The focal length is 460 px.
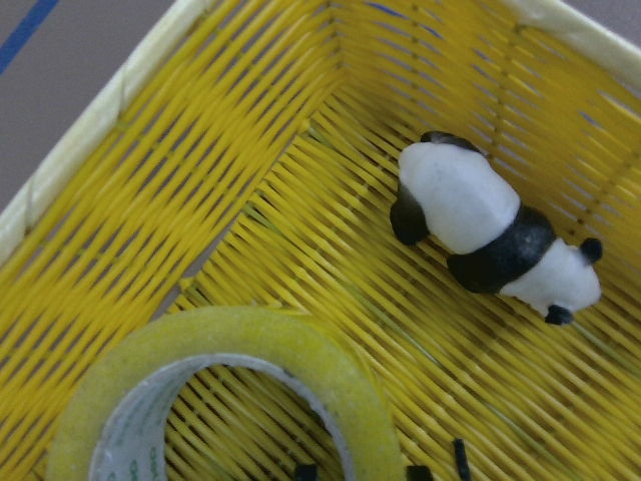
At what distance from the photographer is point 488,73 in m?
0.158

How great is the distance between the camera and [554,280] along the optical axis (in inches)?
5.69

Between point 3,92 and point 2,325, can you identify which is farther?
point 3,92

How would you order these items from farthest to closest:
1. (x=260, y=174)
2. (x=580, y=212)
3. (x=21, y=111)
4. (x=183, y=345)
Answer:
(x=21, y=111) → (x=260, y=174) → (x=580, y=212) → (x=183, y=345)

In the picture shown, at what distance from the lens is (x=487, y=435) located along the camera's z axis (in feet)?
0.587

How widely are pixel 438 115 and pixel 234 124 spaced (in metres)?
0.081

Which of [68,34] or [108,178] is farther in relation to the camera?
[68,34]

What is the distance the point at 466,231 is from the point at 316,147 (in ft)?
0.259

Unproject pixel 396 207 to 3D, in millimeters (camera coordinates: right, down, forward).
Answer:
(29, -12, 178)

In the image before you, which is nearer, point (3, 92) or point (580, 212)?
point (580, 212)

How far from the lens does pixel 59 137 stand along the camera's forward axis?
0.223 metres

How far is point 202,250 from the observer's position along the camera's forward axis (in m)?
0.196

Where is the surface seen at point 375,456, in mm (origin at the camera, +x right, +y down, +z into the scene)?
(16, 64, 136)

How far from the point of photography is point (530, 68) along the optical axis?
14.7 cm

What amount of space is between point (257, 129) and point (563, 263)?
0.121 metres

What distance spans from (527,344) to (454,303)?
0.103 feet

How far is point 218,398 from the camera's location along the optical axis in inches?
7.63

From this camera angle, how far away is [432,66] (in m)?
0.171

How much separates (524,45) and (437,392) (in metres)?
0.128

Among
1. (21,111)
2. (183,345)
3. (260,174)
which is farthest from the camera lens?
(21,111)

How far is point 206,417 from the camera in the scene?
7.52 inches

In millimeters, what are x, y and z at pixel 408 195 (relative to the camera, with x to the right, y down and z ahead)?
(31, -15, 163)

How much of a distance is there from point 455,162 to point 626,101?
0.051 metres
